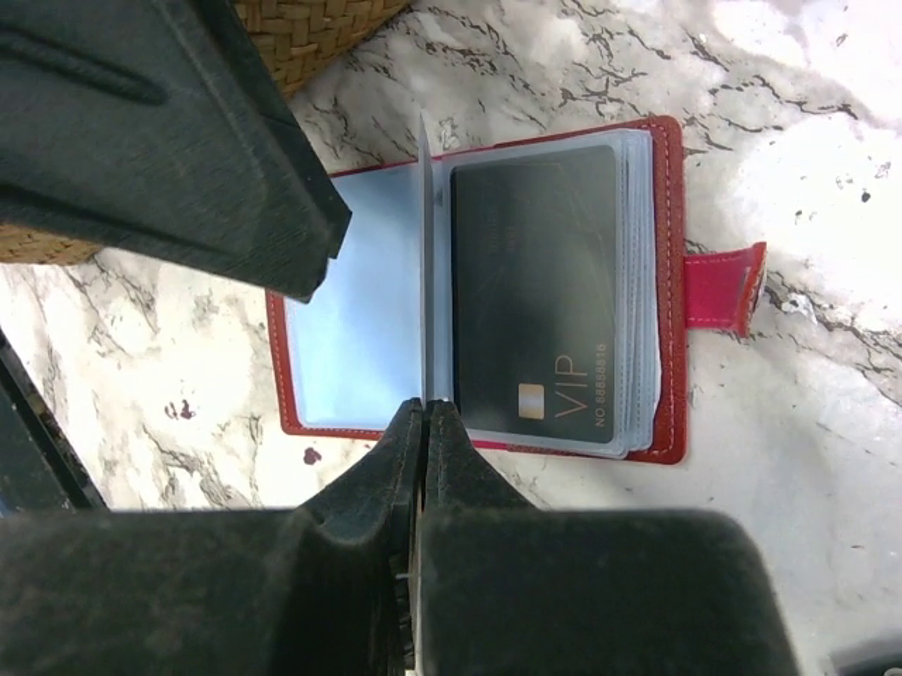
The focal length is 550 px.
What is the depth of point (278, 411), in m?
0.242
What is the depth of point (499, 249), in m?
0.177
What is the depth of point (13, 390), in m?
0.347
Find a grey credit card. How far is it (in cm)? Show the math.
Location: (533, 218)
Opposite edges: (534, 157), (534, 435)
Size in the image = 435 - 157 = 278 px
Physical size: about 8.7 cm
Depth = focal length * physical size / size in the image = 550 * 8.7 / 278 = 17.2 cm
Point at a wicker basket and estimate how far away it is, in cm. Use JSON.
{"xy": [299, 35], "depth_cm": 18.3}
